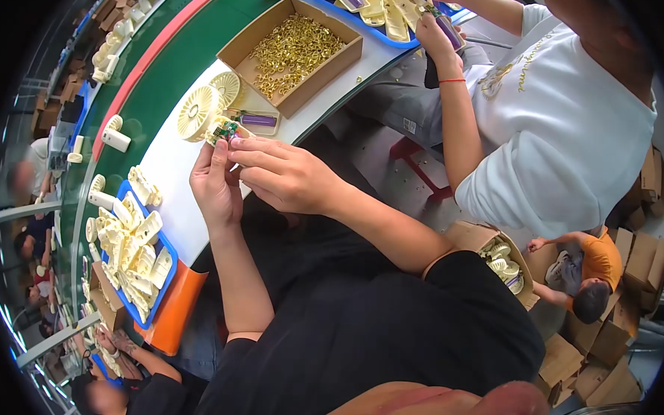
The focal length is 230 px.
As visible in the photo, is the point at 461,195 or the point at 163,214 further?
the point at 163,214

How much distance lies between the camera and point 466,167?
0.989ft

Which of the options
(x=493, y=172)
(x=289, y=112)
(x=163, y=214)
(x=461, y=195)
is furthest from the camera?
(x=163, y=214)

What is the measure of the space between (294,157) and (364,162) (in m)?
0.90

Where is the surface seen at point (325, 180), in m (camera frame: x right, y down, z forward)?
(-0.008, -0.036, 0.299)

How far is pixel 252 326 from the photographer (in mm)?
360

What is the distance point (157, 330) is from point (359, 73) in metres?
0.86

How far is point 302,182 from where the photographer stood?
26.8cm

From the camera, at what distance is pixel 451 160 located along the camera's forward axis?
31.6 cm

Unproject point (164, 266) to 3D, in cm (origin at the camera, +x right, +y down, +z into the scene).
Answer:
(-40.3, 13.1, 42.6)

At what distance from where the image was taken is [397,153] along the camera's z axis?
3.475 feet

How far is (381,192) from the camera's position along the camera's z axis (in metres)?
1.12

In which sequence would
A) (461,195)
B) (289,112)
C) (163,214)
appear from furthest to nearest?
1. (163,214)
2. (289,112)
3. (461,195)

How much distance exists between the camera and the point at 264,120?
1.253 ft

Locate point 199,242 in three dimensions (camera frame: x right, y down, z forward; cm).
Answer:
(-29.5, 7.2, 44.1)

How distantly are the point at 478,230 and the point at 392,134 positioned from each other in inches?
23.89

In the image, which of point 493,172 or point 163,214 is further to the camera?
point 163,214

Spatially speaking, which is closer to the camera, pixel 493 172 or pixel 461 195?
pixel 493 172

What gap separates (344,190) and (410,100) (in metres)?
0.40

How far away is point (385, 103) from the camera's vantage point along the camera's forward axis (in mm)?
604

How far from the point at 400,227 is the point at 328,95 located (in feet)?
0.88

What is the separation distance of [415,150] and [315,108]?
769mm

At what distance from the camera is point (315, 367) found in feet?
0.69
